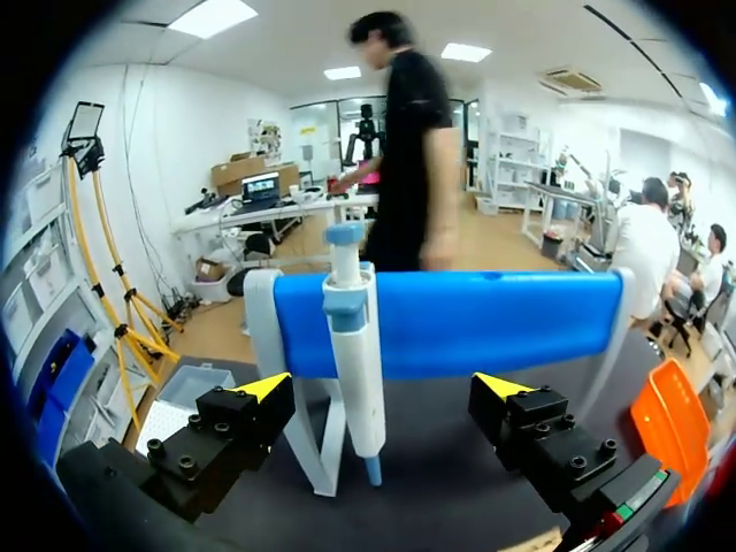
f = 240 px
Question: Tell me the distance between the blue stand located at x=483, y=323 and pixel x=332, y=175.
A. 386.7 cm B. 572.0 cm C. 845.9 cm D. 1251.2 cm
Answer: B. 572.0 cm

Question: The pipette located at x=358, y=358 or the blue stand located at x=483, y=323, which one's closer?
A. the blue stand B. the pipette
Answer: B. the pipette

Question: Pixel x=332, y=175: how much farther than pixel x=536, y=359?
A. 278.3 cm B. 156.2 cm C. 883.1 cm D. 495.7 cm
Answer: D. 495.7 cm

